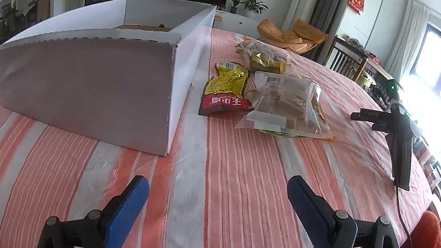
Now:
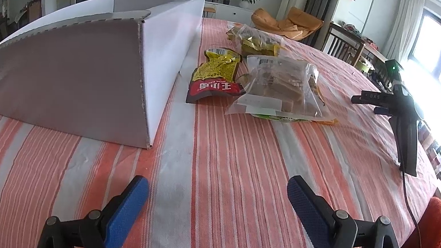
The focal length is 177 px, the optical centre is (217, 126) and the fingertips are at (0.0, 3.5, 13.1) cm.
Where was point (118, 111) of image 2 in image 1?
[141, 121]
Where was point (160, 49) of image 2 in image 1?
[182, 66]
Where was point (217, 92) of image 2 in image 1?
[228, 107]
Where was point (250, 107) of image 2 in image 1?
[257, 122]
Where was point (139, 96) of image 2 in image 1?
[165, 110]
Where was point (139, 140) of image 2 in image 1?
[158, 148]
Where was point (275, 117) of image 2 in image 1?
[279, 133]
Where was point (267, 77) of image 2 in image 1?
[274, 95]
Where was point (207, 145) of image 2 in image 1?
[218, 155]
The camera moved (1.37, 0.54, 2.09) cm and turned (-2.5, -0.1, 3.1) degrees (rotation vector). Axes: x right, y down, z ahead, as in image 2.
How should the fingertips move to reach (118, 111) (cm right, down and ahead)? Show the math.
Match in image 1: (141, 121)
Lens distortion: too large to triangulate
Depth by eye ≈ 13.2 cm
Right of the camera ≈ -8.4 cm
Down from the camera ≈ -1.3 cm
Offset = (right, down, depth) - fingertips = (-8.4, -1.3, 13.2) - (0.0, 3.5, 13.1) = (-8.4, -4.8, 0.1) cm
Between the fingers? no
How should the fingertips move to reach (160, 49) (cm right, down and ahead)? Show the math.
Match in image 1: (182, 66)
Lens distortion: too large to triangulate
Depth by eye ≈ 13.7 cm
Right of the camera ≈ -4.9 cm
Down from the camera ≈ -6.7 cm
Offset = (right, down, depth) - fingertips = (-4.9, -6.7, 13.7) - (0.0, 3.5, 13.1) = (-4.9, -10.2, 0.6) cm
Between the fingers? no
